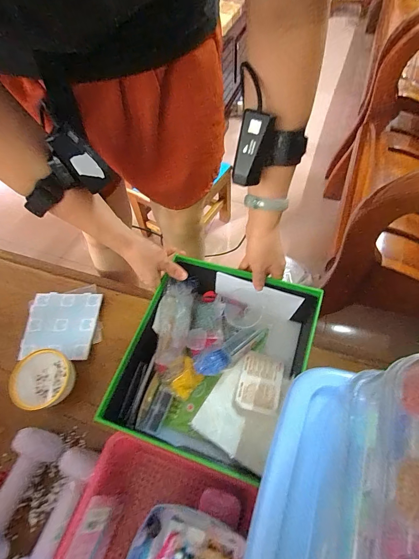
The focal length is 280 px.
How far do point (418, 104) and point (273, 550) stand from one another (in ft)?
3.988

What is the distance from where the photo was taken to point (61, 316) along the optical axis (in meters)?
0.578

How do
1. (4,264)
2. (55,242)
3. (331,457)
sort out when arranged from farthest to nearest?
1. (55,242)
2. (4,264)
3. (331,457)

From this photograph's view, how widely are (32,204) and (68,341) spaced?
0.311m

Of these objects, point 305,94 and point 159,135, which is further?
point 159,135

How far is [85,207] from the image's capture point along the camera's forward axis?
35.1 cm

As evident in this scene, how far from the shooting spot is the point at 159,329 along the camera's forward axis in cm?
44.1

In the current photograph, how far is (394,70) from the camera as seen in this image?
2.857 feet

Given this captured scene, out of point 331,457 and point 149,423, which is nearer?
point 331,457

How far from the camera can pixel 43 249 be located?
1379 millimetres

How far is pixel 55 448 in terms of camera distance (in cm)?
42.9

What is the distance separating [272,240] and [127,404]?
1.058 ft

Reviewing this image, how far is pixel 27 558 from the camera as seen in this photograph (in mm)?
357

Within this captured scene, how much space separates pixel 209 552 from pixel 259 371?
0.245 meters

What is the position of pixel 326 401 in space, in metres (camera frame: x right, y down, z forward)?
(0.126, 0.133, 0.297)

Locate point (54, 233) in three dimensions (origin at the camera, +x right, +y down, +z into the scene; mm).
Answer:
(-773, -222, 1439)

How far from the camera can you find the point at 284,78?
11.35 inches

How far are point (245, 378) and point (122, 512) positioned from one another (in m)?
0.272

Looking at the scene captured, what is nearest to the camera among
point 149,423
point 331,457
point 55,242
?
point 331,457

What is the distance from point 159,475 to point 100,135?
51.8cm

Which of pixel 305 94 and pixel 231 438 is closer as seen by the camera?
pixel 305 94

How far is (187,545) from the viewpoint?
0.320m

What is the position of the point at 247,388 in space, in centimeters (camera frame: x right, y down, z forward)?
(6.3, 18.5, 46.6)
